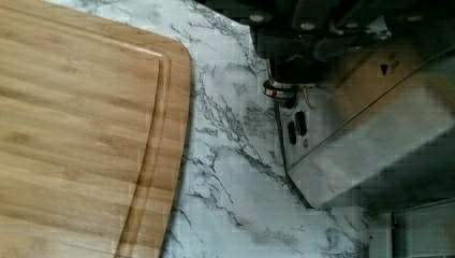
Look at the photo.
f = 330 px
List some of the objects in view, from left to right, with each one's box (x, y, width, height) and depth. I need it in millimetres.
- wooden cutting board: [0, 0, 191, 258]; 236 mm
- silver metal appliance: [279, 20, 176, 194]; 152 mm

